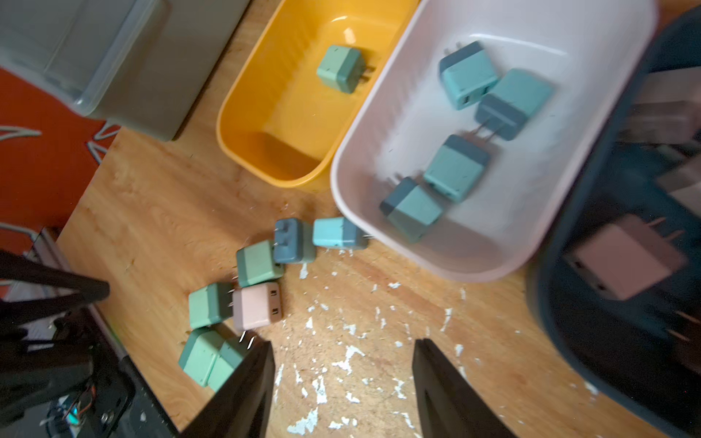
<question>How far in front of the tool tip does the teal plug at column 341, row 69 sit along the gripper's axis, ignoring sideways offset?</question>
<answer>roughly 26.2 centimeters</answer>
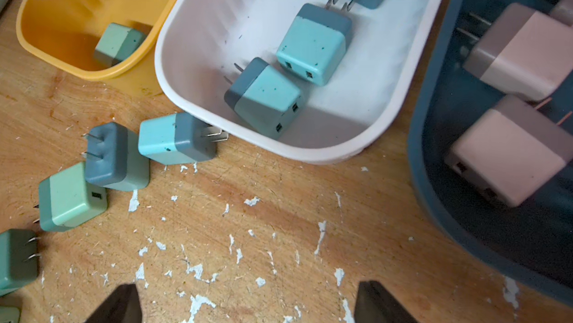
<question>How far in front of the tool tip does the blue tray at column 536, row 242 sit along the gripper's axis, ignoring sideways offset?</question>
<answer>roughly 6.3 centimeters</answer>
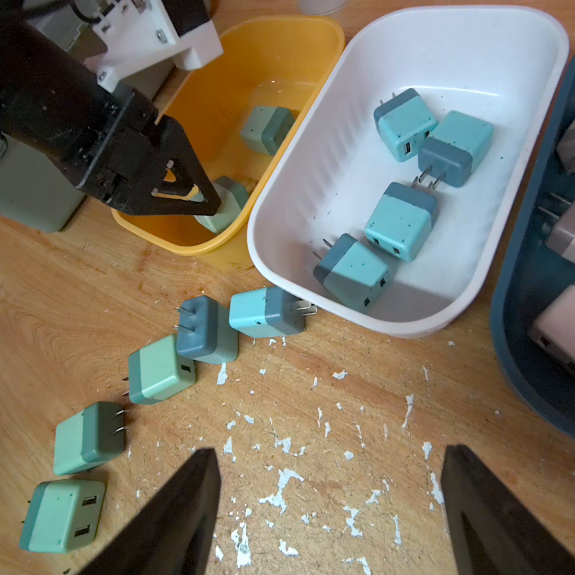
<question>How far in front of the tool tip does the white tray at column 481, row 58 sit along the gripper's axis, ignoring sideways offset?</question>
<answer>roughly 25.7 centimeters</answer>
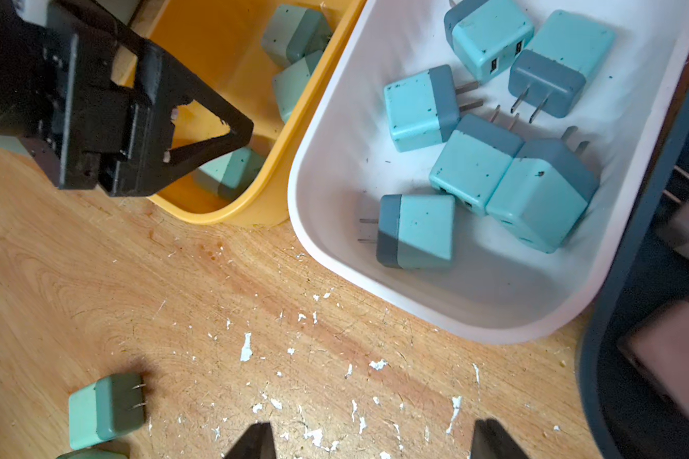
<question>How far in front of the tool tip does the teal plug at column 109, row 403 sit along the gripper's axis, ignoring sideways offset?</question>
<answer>roughly 11.3 centimeters</answer>
